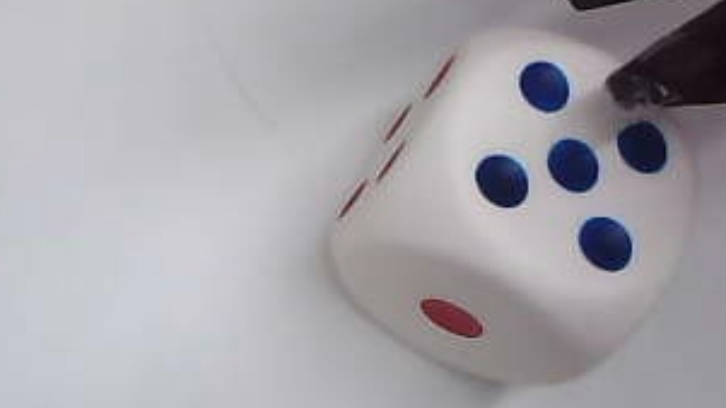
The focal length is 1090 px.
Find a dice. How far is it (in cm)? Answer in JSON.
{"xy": [507, 232], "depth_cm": 28.9}
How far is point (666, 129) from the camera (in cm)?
30.7
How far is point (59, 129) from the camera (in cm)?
36.7
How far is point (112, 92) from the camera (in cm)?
37.5
